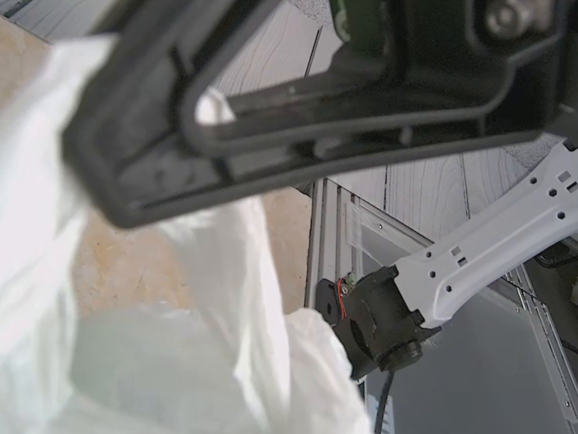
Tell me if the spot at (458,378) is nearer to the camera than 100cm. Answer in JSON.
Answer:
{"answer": true}
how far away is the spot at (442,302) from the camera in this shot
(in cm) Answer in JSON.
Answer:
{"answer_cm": 41.4}
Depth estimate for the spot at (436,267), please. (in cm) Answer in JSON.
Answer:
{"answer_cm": 41.6}
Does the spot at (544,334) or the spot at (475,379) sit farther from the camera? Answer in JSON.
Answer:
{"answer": "spot at (544,334)"}
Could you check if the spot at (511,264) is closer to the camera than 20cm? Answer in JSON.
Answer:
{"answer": false}
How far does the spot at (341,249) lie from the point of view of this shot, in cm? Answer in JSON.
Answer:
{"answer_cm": 65.2}
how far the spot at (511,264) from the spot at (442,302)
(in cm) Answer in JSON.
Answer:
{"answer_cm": 6.8}
